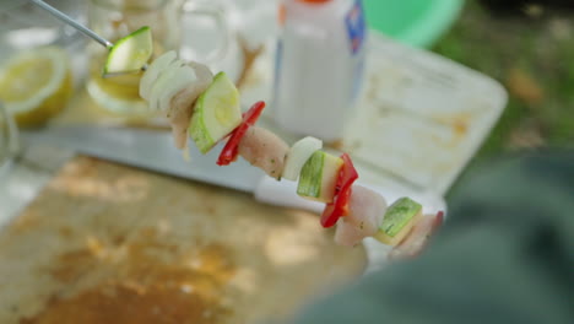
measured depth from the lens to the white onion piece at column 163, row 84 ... 67.9 centimeters
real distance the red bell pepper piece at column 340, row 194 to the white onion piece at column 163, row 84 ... 12.5 centimeters
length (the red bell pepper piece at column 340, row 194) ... 4.4 centimeters
